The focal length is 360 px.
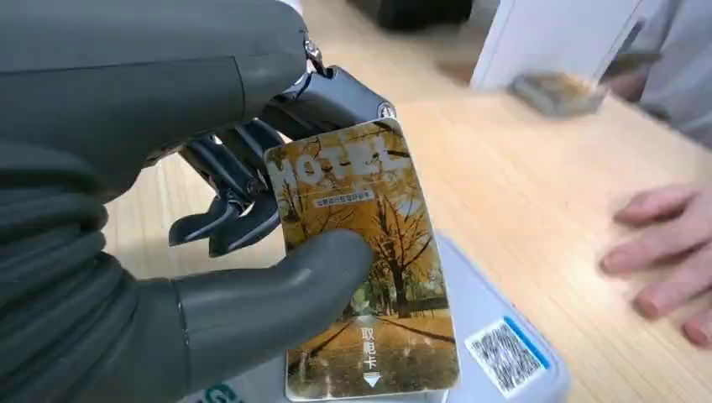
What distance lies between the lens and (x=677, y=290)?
200 mm

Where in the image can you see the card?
(393, 281)
